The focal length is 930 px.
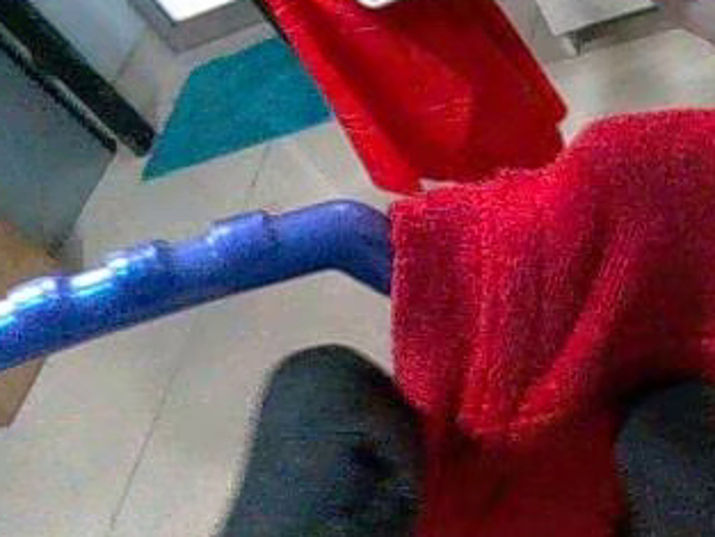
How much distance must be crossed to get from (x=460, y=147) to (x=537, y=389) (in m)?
0.63

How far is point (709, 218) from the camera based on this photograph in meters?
0.09

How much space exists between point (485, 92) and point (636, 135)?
2.178 ft

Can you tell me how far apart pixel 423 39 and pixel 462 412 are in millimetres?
614

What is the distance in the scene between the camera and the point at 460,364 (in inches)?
3.42

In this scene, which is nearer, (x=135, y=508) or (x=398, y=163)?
(x=398, y=163)

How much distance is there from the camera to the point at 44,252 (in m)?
1.56

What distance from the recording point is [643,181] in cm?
8.5

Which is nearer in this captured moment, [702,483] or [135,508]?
[702,483]

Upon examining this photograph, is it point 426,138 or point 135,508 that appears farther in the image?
point 135,508

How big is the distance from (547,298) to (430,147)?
62.4cm

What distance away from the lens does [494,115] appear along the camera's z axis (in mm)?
756

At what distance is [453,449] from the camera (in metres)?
0.09

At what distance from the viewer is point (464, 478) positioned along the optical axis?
0.302 ft

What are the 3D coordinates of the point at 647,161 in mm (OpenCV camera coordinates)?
(27, -10, 85)

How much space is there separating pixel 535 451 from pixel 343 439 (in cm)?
2.6

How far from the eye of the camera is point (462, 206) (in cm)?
8.7

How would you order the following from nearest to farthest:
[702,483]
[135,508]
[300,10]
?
[702,483], [300,10], [135,508]

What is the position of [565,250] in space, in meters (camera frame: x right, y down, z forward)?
(0.019, -0.002, 0.085)

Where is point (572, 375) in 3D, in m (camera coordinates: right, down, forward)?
(0.021, 0.010, 0.087)

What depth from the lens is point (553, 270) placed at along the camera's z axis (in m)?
0.09

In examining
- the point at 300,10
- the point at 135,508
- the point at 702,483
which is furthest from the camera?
the point at 135,508
